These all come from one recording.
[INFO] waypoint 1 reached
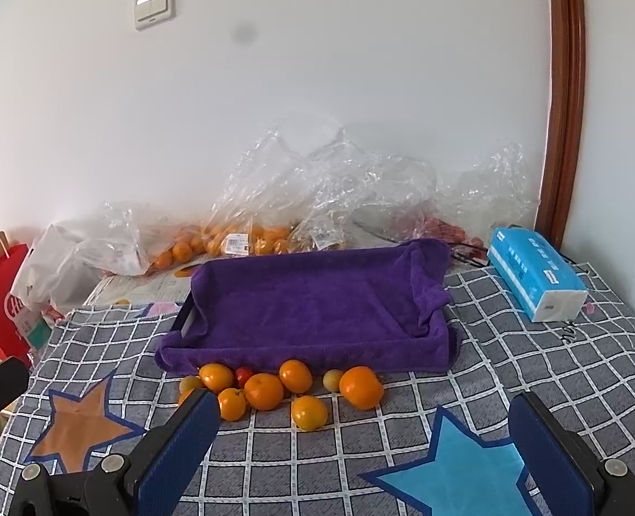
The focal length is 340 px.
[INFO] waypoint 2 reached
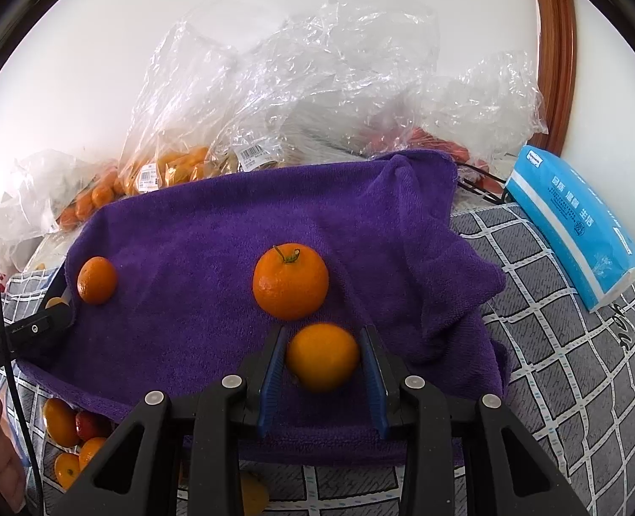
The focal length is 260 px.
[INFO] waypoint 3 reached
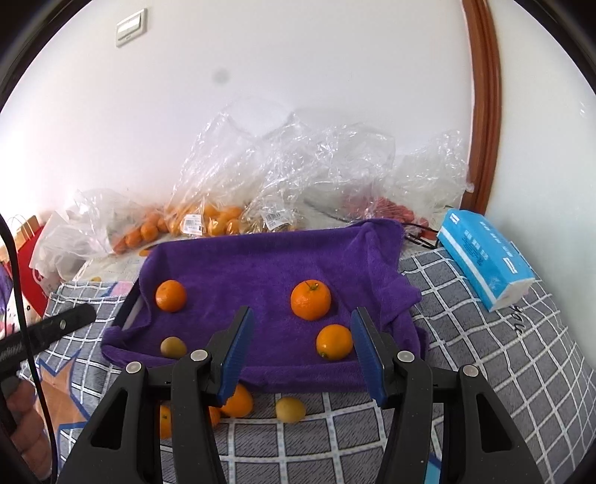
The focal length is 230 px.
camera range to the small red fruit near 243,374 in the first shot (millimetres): 336
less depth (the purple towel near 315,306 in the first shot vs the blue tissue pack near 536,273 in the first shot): blue tissue pack
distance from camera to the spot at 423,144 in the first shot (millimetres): 598
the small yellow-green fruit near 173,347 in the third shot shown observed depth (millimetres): 188
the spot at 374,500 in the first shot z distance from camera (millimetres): 213
